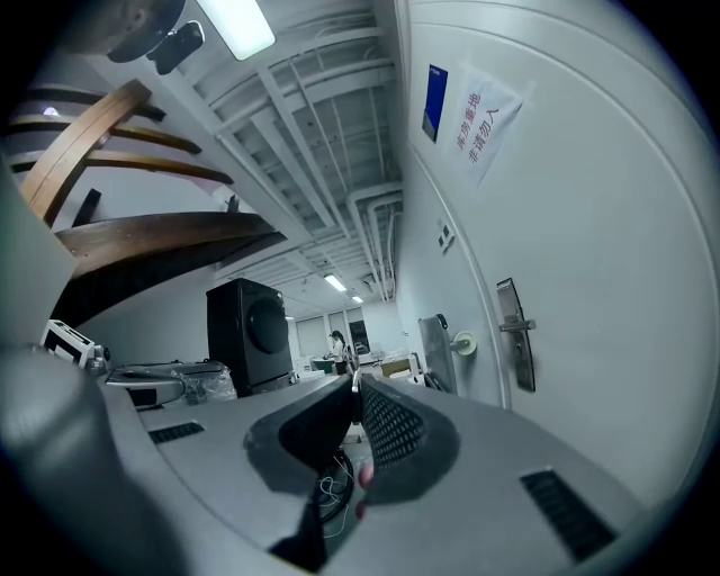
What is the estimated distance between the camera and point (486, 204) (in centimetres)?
40.3

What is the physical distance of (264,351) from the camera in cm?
121.3

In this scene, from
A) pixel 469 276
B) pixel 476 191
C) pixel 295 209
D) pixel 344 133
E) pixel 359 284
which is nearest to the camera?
pixel 476 191

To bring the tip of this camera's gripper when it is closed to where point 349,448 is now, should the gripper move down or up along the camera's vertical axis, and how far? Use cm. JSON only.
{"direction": "down", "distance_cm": 147.7}

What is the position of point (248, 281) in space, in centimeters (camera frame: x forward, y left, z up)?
(124.0, 90.0, 8.1)

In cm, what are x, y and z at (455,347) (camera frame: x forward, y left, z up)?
(74.4, -46.4, -26.8)

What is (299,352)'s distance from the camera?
455.6 cm

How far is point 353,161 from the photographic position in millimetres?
1326

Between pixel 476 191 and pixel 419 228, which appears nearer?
pixel 476 191

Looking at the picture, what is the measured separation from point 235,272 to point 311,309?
227.6 centimetres

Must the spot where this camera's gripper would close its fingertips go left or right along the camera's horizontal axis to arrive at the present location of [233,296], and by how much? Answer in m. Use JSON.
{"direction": "left", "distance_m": 0.964}

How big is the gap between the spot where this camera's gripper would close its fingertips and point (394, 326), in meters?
4.462

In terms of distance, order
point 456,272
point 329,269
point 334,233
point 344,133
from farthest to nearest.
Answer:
1. point 329,269
2. point 334,233
3. point 344,133
4. point 456,272

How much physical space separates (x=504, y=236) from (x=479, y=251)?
137 mm

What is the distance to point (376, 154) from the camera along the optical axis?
1288mm

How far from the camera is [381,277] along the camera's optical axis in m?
3.335

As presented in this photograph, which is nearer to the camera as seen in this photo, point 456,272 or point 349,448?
point 456,272

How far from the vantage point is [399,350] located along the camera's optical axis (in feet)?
14.031

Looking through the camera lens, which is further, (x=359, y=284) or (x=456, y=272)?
(x=359, y=284)

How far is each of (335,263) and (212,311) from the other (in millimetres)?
2120

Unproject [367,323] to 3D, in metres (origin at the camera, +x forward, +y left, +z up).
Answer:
(4.493, -0.212, -0.845)

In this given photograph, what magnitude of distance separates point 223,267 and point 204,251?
0.529 m

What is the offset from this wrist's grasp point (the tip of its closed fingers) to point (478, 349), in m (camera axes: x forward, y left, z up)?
(0.604, -0.588, -0.227)

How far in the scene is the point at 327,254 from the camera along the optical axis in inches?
105.92

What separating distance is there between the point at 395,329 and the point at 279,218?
3.747m

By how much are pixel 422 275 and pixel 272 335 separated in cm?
143.8

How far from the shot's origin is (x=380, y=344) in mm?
4359
